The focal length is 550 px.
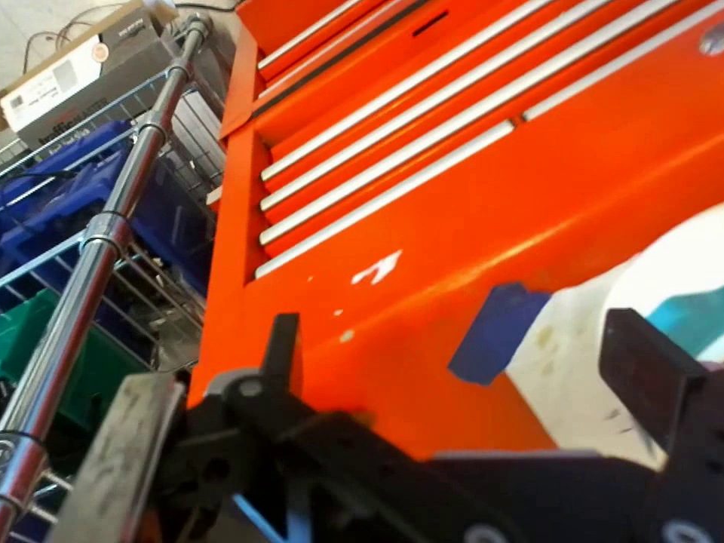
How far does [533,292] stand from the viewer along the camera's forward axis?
0.249 m

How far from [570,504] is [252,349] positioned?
23.3 cm

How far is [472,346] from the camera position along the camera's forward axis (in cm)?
25.9

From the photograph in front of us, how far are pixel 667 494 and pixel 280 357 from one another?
0.080 metres

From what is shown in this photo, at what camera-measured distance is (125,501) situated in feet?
0.261

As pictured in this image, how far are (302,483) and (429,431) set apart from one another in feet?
0.682

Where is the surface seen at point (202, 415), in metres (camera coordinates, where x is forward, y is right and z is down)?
(0.111, -0.032, 0.029)

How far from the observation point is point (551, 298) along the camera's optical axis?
246 mm

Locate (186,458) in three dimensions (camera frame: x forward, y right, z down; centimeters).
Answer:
(11.0, -3.5, 3.7)

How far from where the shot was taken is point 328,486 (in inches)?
3.38

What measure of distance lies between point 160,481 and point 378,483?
0.137 ft

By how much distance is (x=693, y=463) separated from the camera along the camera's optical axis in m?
0.084

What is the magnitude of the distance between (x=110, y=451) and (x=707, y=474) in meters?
0.092

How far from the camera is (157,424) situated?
0.322 feet

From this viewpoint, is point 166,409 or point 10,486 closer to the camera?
point 166,409

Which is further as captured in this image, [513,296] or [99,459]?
[513,296]

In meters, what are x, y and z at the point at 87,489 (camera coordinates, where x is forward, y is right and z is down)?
(0.082, -0.041, 0.033)

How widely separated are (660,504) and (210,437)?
0.259ft

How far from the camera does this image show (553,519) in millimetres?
80

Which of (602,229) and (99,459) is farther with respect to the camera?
(602,229)

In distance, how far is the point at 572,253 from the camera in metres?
0.244

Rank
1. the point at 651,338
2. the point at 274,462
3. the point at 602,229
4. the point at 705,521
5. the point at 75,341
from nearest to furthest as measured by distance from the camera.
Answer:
the point at 705,521, the point at 274,462, the point at 651,338, the point at 602,229, the point at 75,341

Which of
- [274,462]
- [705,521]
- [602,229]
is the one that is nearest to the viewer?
[705,521]
